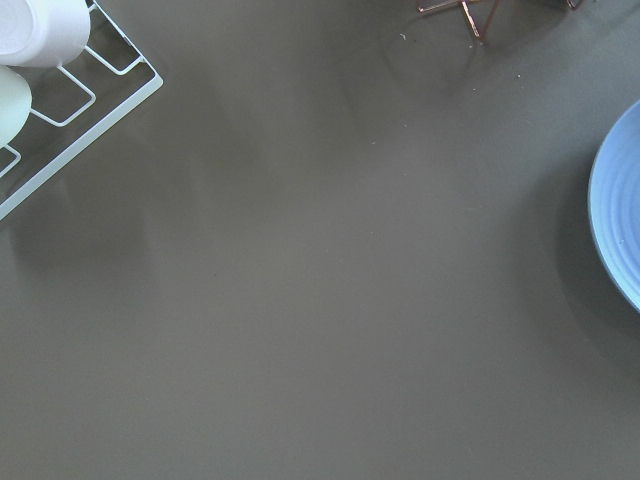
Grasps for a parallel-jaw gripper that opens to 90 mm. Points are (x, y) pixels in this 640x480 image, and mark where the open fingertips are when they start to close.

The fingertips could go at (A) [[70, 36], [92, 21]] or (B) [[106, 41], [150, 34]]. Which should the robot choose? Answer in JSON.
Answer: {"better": "B", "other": "misses"}

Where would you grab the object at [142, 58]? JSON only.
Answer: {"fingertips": [[88, 67], [110, 50]]}

